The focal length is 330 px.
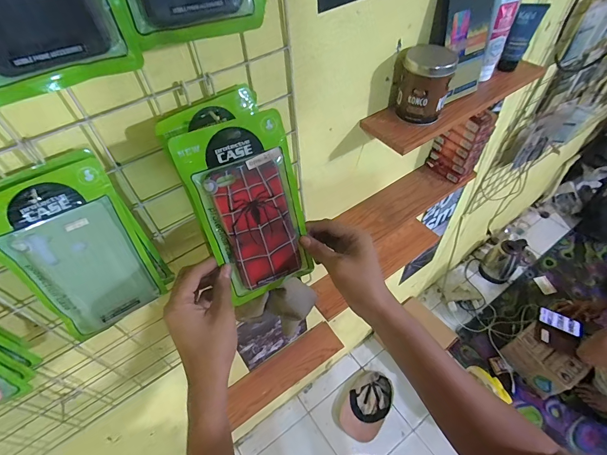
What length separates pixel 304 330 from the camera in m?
0.966

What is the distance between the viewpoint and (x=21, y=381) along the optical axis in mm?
359

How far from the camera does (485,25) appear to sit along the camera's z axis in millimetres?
528

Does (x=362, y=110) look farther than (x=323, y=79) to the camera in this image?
Yes

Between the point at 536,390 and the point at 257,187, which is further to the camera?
the point at 536,390

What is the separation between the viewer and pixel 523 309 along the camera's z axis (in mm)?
1592

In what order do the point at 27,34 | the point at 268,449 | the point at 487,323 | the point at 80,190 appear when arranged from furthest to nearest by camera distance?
the point at 487,323 > the point at 268,449 > the point at 80,190 > the point at 27,34

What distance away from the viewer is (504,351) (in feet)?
4.546

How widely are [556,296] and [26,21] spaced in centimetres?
211.0

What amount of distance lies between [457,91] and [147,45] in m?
0.508

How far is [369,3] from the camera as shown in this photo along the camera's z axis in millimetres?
422

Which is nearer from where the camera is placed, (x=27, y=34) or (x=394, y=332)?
(x=27, y=34)

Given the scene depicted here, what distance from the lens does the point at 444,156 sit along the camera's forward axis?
74.7 cm

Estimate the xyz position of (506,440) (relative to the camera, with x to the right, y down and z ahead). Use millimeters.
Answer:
(209, 220, 340)

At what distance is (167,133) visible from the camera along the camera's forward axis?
33.8cm

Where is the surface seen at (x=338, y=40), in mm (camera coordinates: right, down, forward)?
(45, -244, 429)

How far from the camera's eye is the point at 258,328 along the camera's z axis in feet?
2.659

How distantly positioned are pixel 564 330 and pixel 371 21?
1545 millimetres

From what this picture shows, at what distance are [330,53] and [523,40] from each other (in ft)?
1.330

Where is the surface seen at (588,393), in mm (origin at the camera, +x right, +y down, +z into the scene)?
(1167, 681, 1352)

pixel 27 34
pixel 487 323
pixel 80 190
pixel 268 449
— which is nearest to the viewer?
pixel 27 34

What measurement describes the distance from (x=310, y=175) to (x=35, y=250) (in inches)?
14.77

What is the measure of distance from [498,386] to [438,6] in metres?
1.200
